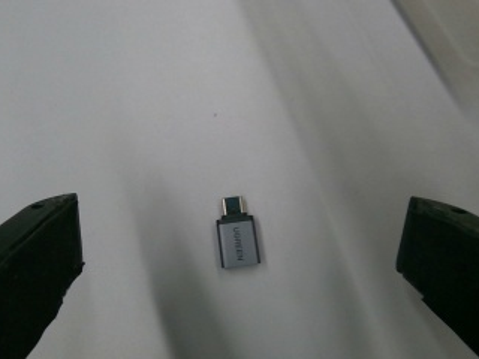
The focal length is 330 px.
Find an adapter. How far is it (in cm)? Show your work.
Position in the image: (235, 223)
Endpoints: (231, 198), (241, 265)
Size in pixels = sqrt((241 - 231)**2 + (265 - 198)**2) = 68 px
Actual size ~ 2.6 cm
Depth = focal length * actual size / size in pixels = 330 * 2.6 / 68 = 12.6 cm
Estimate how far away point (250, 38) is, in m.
0.149
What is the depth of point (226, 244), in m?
0.122
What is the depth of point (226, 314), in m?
0.120
